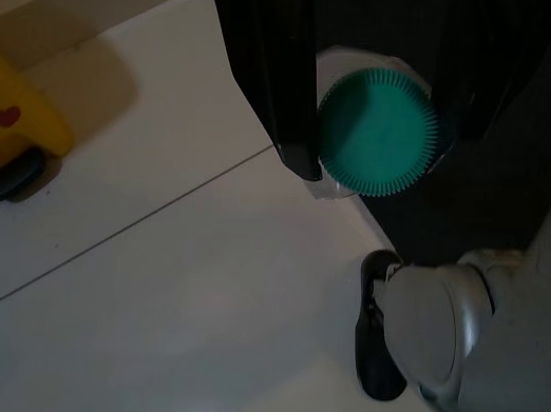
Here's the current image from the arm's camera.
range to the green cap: 9 cm
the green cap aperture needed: 3 cm
